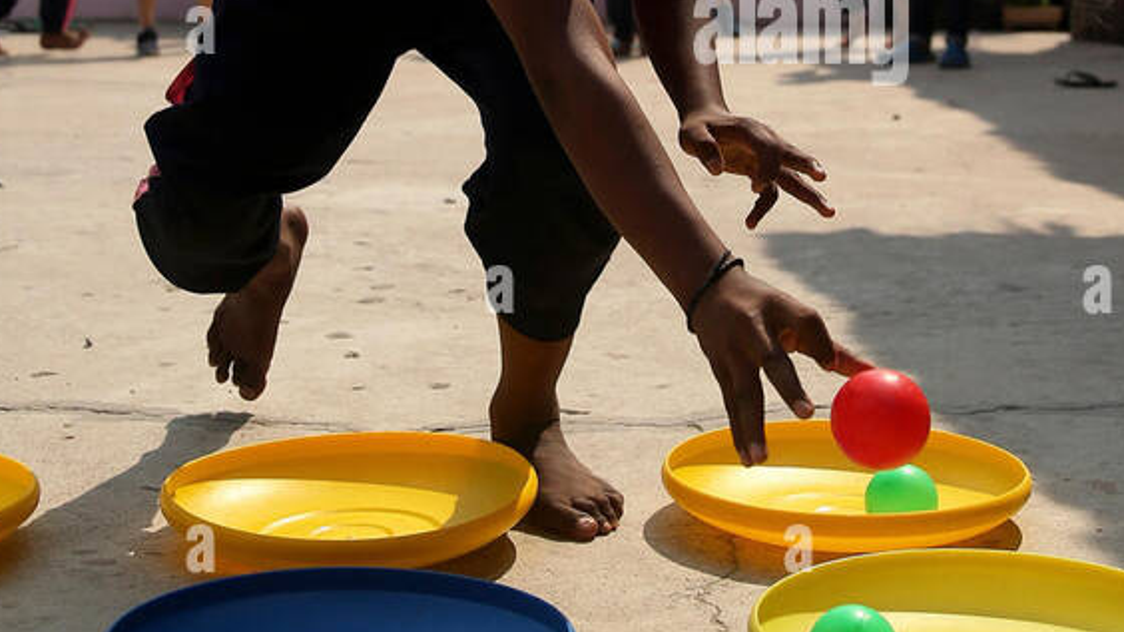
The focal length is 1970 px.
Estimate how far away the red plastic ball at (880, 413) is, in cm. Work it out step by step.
Edges: (872, 367), (872, 473)
Real size ≈ 14.7 cm
Size in the image = 473 − 367 = 106 px
Depth = focal length × real size / size in the image = 1970 × 14.7 / 106 = 273.2 cm
